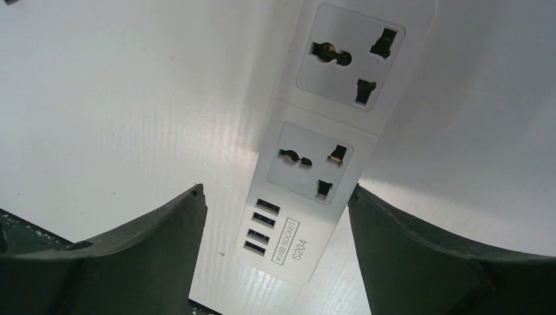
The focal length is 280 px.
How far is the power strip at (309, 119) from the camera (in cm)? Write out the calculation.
Actual size ~ 4.7 cm
Edge pixels: (275, 104), (373, 147)
Apparent size = sqrt((373 - 275)**2 + (147 - 104)**2) = 107 px
Depth = focal length * actual size / apparent size = 280 * 4.7 / 107 = 12.3 cm
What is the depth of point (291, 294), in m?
0.213
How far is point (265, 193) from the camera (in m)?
0.147
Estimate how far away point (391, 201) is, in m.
0.162
